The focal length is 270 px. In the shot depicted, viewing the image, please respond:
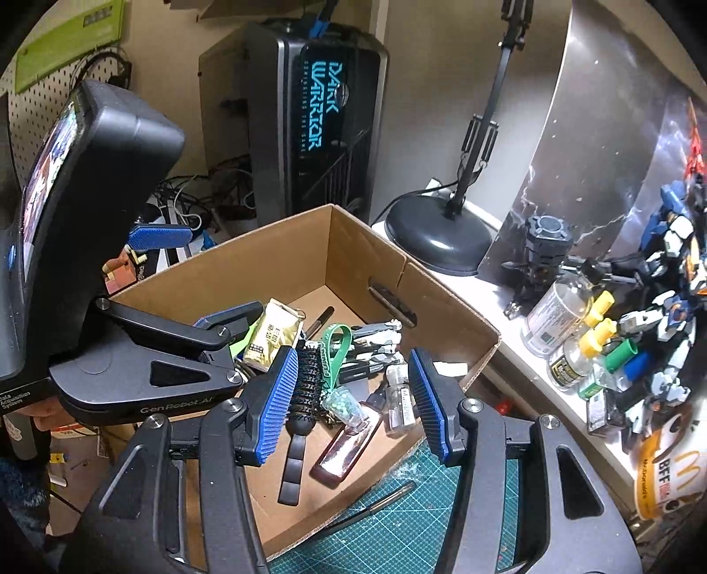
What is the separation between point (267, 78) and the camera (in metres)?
0.251

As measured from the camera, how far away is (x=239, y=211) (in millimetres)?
736

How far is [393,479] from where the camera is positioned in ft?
0.847

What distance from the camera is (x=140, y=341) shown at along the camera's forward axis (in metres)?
0.094

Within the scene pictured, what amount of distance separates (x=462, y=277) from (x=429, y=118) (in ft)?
0.926

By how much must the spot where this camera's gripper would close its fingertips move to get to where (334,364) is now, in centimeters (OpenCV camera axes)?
(-2.0, 5.4, 17.2)

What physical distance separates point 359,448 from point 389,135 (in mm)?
503

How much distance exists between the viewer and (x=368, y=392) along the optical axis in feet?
1.025

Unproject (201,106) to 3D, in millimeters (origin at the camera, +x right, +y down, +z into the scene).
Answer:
(-388, -460, 517)

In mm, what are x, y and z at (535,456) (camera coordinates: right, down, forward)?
(58, 54, 58)

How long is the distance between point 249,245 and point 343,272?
0.491 ft

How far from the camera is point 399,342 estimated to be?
358mm

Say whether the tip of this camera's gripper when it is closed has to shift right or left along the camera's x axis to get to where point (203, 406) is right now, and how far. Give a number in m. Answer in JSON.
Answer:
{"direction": "left", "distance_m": 0.065}

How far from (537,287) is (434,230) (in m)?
0.137

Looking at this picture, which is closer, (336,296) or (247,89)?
(247,89)

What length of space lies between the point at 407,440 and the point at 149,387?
0.967ft

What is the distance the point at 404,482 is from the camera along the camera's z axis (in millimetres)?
255

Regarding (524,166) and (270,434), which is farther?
(524,166)

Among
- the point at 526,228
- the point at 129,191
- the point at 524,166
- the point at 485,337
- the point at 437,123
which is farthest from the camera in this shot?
the point at 437,123

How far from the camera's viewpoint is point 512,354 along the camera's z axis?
0.786 feet

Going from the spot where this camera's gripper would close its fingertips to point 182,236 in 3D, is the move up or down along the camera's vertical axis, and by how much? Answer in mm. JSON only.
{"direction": "up", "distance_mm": 72}

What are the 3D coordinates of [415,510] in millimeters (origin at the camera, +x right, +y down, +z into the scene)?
(74, 263, 230)

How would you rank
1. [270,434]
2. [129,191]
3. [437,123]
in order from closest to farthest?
[129,191] < [270,434] < [437,123]

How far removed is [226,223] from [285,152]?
1.662ft

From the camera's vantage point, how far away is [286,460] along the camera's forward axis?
25.5 centimetres

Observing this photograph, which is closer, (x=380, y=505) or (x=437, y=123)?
(x=380, y=505)

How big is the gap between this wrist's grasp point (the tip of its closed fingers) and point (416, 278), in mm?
183
